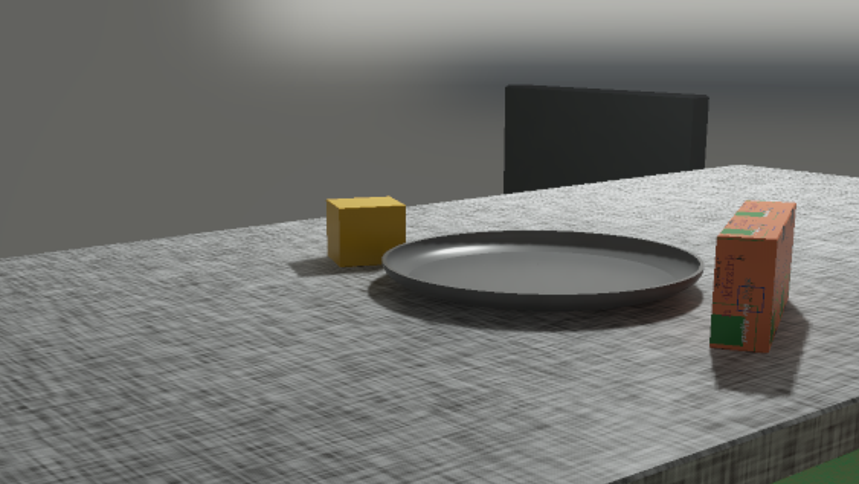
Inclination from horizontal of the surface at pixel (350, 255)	90°
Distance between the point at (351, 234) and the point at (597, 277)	0.193 m
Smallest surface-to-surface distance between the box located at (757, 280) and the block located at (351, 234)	0.257 m
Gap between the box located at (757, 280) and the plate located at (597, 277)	0.023 m
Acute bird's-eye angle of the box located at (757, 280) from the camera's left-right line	69°
